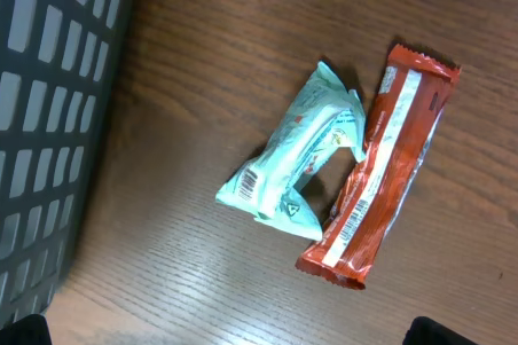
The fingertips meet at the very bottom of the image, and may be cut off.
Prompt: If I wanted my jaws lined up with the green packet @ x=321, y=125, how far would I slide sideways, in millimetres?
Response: Right: 63 mm

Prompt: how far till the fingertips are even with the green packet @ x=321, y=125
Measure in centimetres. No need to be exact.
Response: 17 cm

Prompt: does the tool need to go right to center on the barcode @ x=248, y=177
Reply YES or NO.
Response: YES

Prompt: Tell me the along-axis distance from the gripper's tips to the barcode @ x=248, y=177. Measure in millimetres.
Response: 173 mm

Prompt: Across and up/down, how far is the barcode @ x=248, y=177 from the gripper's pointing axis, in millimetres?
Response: Right: 17 mm / down: 24 mm

